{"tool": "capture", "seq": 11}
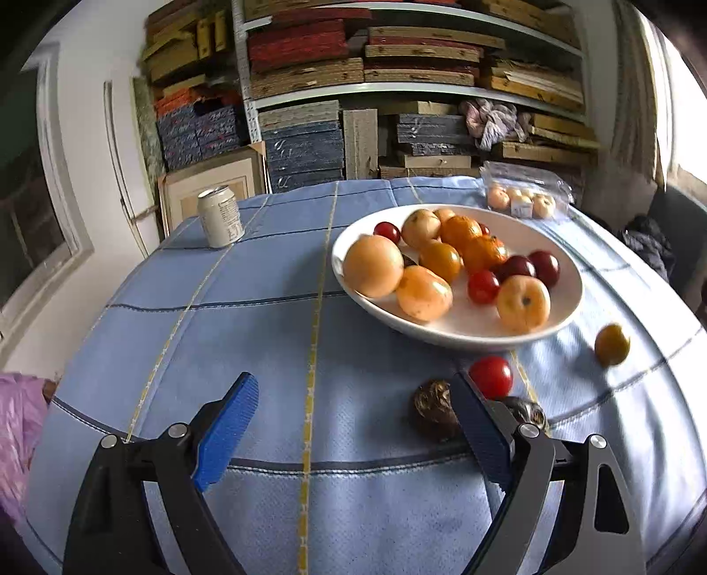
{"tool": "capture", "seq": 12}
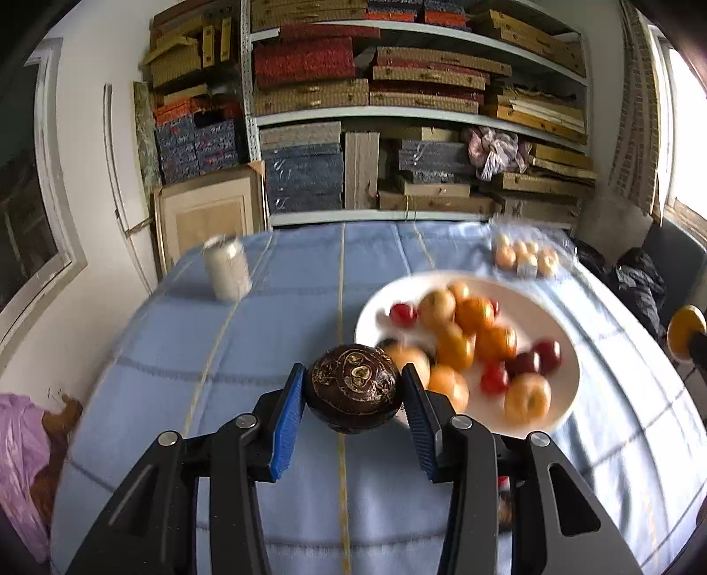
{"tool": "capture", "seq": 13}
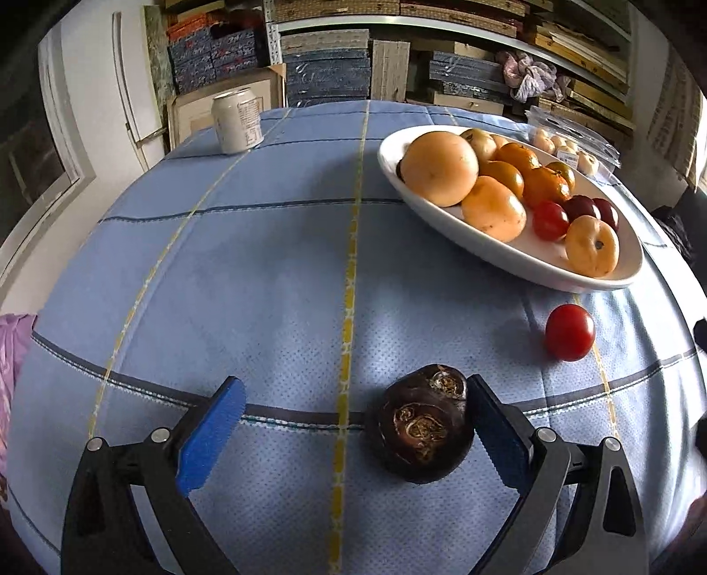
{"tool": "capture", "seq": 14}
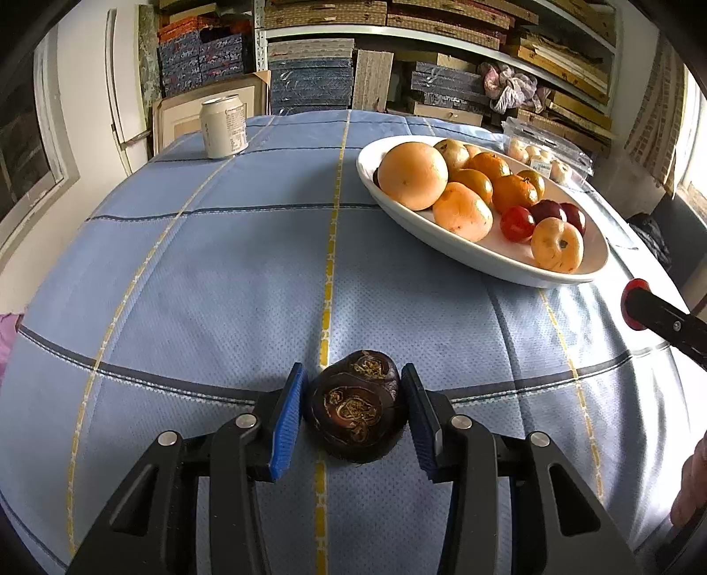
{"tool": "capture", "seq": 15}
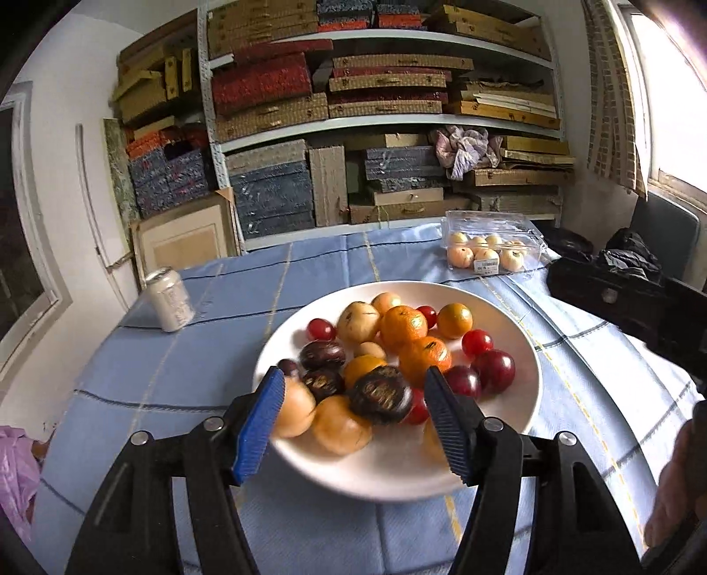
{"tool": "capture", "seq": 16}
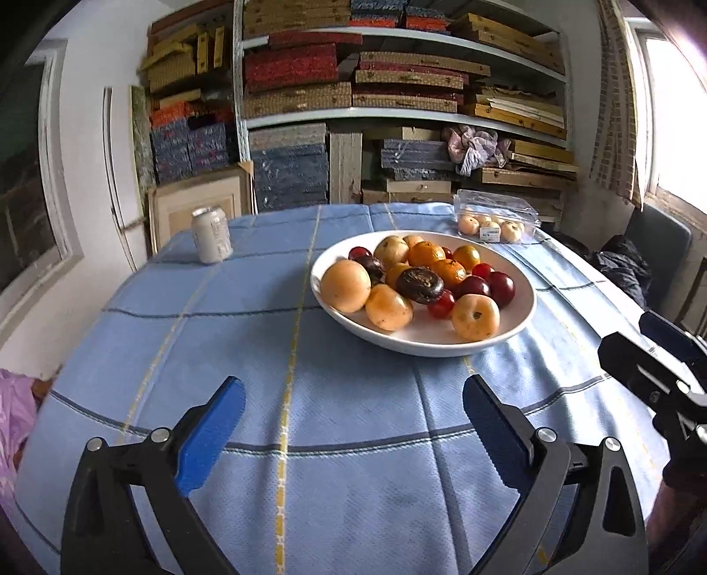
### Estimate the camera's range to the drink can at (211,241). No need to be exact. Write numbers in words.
Thirty-nine centimetres

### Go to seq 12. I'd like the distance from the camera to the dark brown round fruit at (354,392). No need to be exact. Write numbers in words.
Ten centimetres

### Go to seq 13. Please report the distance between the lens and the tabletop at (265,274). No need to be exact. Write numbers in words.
Sixteen centimetres

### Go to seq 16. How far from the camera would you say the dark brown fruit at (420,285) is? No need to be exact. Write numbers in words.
Twenty-three centimetres

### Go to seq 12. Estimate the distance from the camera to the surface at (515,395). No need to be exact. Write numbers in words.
Twenty centimetres

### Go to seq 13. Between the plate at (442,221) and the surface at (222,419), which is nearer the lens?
The surface at (222,419)

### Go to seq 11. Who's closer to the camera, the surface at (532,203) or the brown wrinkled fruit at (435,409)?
The brown wrinkled fruit at (435,409)

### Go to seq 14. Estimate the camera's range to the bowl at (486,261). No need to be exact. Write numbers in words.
Fourteen centimetres

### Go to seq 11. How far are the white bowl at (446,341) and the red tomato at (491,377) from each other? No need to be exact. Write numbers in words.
Four centimetres

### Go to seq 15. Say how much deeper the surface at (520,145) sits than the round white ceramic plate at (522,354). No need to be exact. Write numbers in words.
Eighty-one centimetres

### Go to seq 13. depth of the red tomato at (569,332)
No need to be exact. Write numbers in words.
Eleven centimetres

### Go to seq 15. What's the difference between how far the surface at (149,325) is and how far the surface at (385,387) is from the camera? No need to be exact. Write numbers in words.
Twenty centimetres

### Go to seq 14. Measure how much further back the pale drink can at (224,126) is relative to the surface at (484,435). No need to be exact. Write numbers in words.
Twenty-one centimetres

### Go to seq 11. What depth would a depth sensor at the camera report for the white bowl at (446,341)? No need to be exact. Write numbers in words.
Sixteen centimetres

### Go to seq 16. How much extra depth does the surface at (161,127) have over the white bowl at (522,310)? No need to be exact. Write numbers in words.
Seventy-eight centimetres

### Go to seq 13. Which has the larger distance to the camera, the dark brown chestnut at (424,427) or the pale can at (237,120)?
The pale can

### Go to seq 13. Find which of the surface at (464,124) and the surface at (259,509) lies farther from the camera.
The surface at (464,124)

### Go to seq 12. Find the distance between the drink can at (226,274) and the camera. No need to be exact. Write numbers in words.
Thirty-six centimetres

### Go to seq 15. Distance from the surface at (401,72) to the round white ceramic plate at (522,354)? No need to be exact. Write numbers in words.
One hundred thirty centimetres

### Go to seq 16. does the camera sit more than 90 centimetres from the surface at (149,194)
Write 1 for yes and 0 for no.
1

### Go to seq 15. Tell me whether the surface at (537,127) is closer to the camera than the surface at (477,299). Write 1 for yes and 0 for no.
0

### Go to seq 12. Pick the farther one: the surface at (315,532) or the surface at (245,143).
The surface at (245,143)

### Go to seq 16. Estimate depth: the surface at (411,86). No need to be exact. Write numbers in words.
One hundred one centimetres

